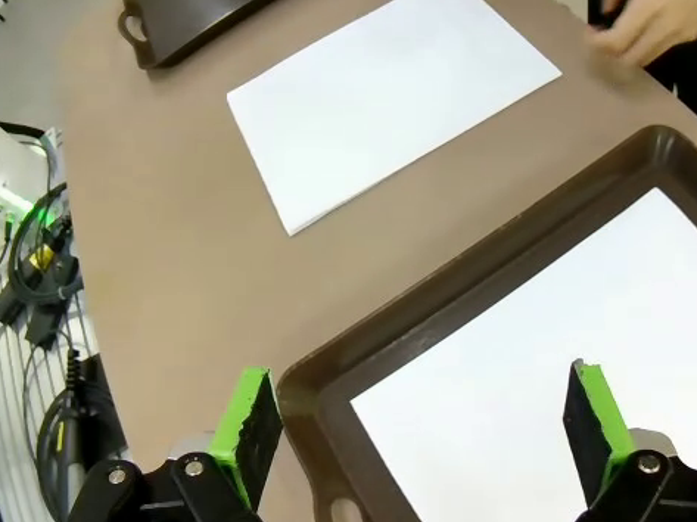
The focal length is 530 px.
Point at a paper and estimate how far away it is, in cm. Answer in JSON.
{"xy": [345, 112], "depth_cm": 51.9}
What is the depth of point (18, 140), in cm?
72.8
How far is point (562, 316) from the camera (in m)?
0.376
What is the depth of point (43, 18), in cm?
286.5
